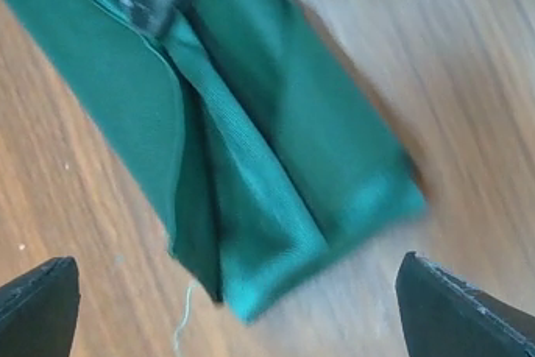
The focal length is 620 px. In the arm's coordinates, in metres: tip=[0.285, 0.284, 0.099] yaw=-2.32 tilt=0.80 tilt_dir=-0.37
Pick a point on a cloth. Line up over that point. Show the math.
Cloth: at (269, 170)
Where the gripper would land: (300, 226)
Error right in the picture ≈ -0.013 m
Error up in the picture ≈ 0.018 m
Picture right, in the arm's axes = (cos(yaw), sin(yaw)) = (cos(-2.32), sin(-2.32)) = (-0.681, -0.732)
Picture up, in the arm's axes = (-sin(yaw), cos(yaw)) = (0.732, -0.681)
Move = error right × picture right + error up × picture up = -0.013 × (-0.681, -0.732) + 0.018 × (0.732, -0.681) = (0.022, -0.003) m
Target = tip + move = (0.285, 0.284) + (0.022, -0.003) = (0.307, 0.281) m
Length of the move = √(0.022² + (-0.003)²) = 0.022 m
Already lined up (within 0.02 m)? 0.022 ≥ 0.02, so no
